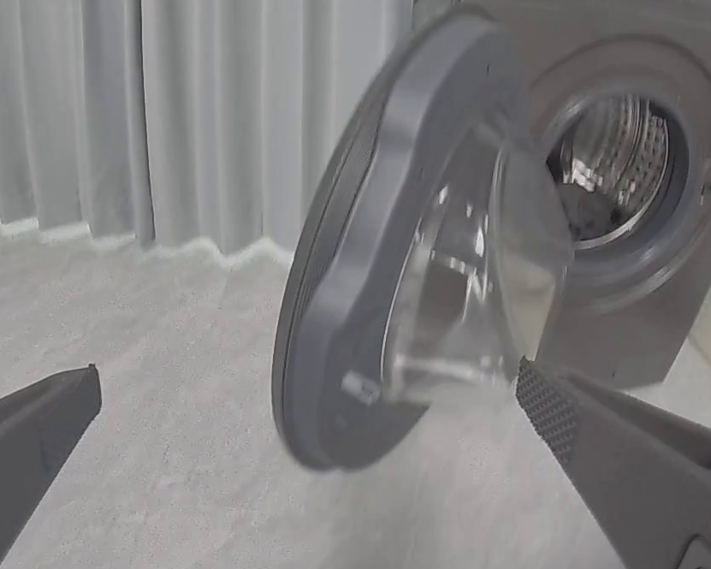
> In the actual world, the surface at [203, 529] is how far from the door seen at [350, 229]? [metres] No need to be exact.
0.60m
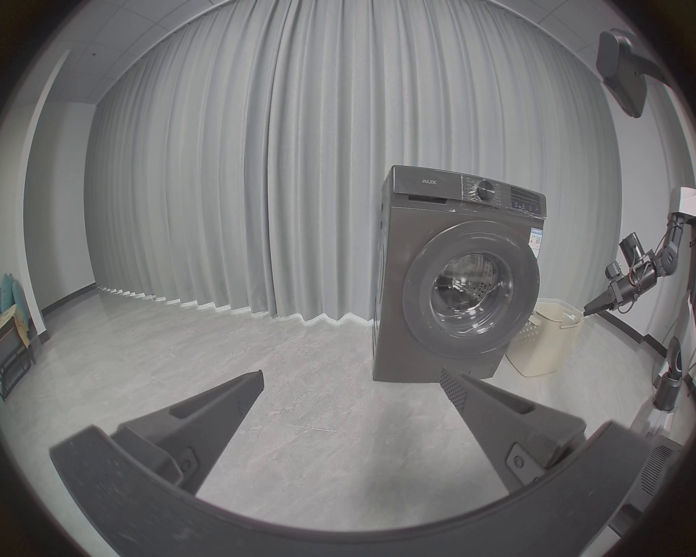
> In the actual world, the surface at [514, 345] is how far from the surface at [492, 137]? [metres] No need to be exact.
1.24m
